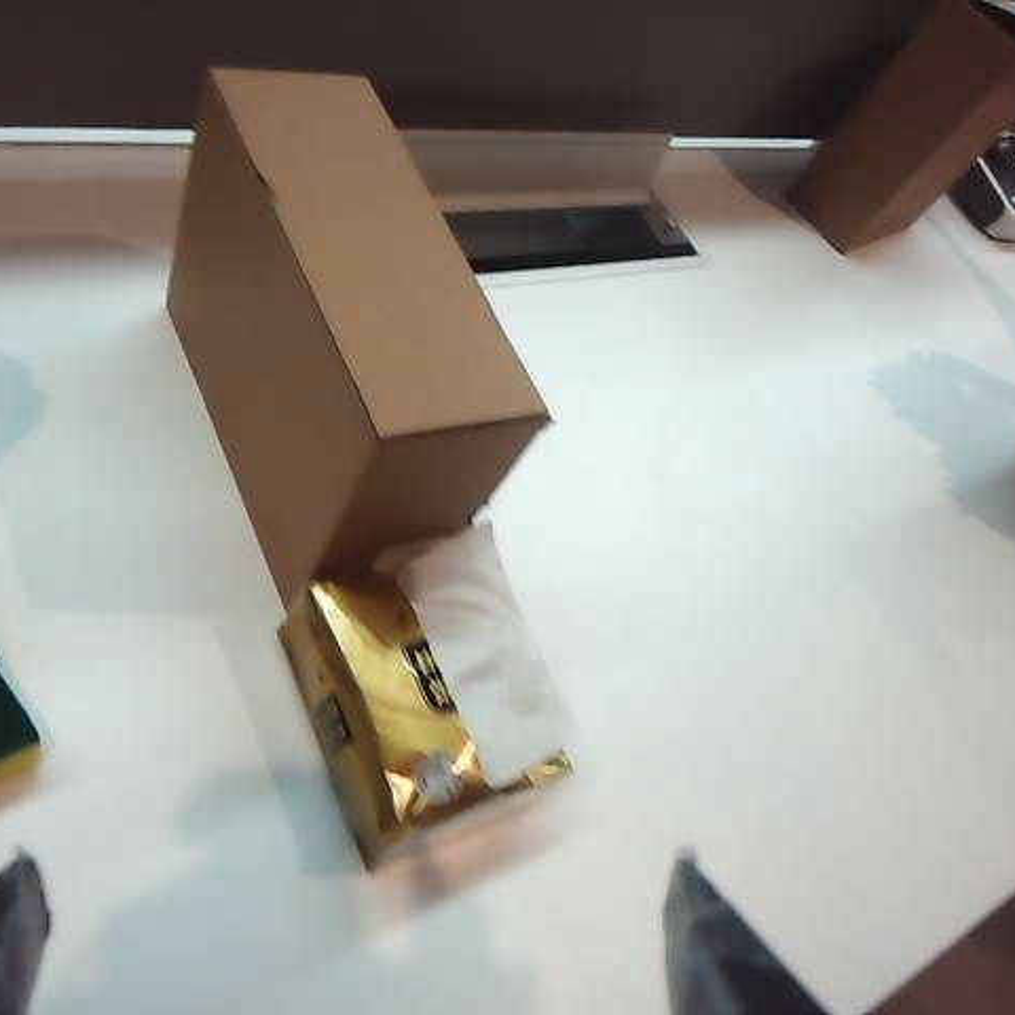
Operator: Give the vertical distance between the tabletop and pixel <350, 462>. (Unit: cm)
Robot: 14.4 centimeters
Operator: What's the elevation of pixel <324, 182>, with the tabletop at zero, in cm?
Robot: 17.6 centimeters
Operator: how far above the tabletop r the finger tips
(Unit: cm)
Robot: 37.0 centimeters
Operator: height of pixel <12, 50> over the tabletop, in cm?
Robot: 7.7 centimeters
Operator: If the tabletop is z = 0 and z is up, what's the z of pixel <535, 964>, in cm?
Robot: 0.0 centimeters
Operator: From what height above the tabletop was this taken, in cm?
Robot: 46.6 centimeters
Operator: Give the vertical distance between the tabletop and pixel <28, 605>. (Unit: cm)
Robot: 0.0 centimeters
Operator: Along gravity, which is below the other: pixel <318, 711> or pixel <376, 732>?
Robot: pixel <318, 711>
